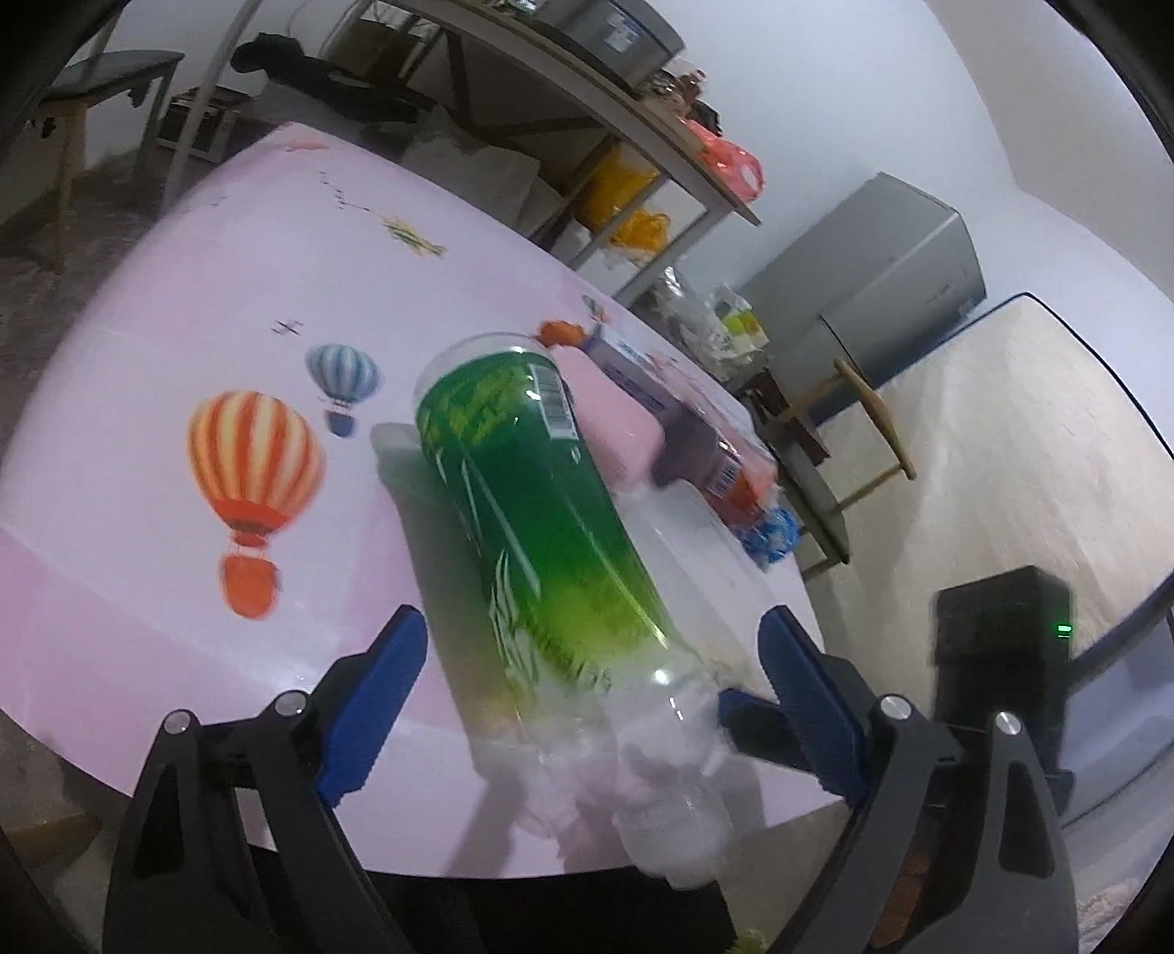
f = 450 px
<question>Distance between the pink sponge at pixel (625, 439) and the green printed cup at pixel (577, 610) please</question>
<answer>167 mm.</answer>
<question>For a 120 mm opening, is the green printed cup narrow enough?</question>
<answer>Yes.</answer>
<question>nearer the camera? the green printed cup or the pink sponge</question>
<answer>The green printed cup.</answer>
